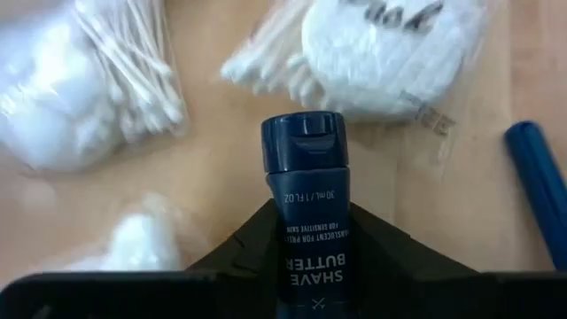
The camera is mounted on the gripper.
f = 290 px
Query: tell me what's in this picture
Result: a dark blue shave butter bottle is held upside down between black gripper fingers, over a light brown surface with clear bags of cotton swabs and pads and a blue stick-like object on the right.
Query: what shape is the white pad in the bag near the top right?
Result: it's round and flat, like a disc.
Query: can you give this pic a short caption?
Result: a gripper holds a small dark blue bottle of shave butter above some bagged cotton items.
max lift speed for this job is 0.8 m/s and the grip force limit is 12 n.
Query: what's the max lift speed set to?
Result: 0.8 m/s
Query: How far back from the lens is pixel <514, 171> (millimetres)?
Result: 114 mm
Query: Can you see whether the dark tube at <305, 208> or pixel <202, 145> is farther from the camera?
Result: Pixel <202, 145>
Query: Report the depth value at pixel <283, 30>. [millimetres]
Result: 109 mm
